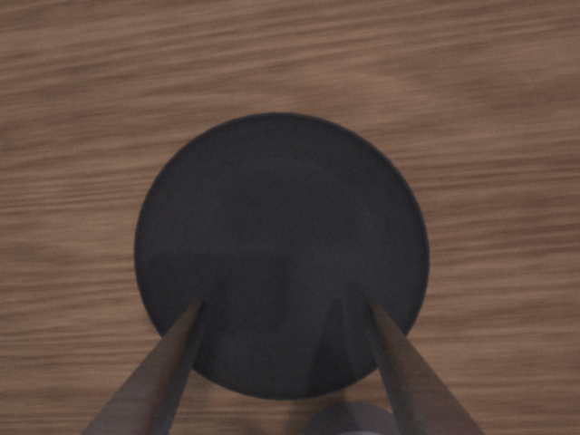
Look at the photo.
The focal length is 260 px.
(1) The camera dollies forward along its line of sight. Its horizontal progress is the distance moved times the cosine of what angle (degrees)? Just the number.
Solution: 82
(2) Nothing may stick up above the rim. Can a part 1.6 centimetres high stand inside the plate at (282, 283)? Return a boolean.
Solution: False
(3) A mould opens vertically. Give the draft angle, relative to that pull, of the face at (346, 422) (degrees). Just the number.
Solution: 0
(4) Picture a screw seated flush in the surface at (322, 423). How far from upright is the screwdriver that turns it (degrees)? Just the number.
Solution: 90
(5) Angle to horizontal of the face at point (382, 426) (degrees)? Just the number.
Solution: 90
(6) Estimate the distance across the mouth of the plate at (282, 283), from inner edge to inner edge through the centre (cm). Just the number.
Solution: 15.2
